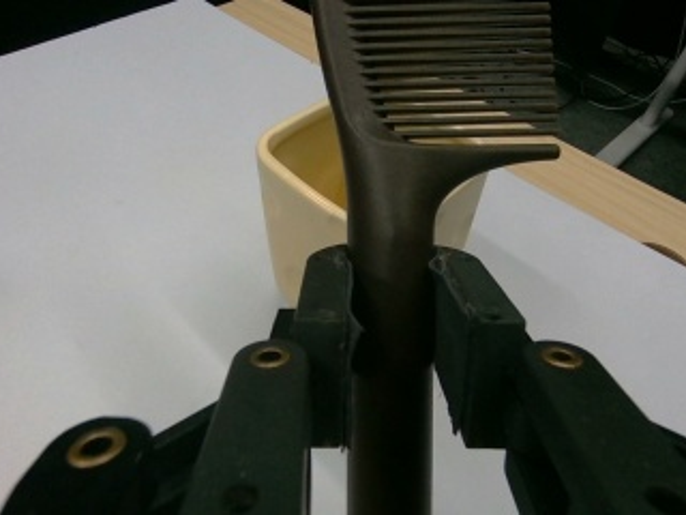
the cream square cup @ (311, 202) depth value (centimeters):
17.8
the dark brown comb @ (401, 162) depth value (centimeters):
9.0
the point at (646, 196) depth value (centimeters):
37.4
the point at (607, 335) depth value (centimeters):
26.5
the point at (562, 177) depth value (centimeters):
38.0
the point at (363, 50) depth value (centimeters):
9.6
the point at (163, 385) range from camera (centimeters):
24.3
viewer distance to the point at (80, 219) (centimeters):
31.4
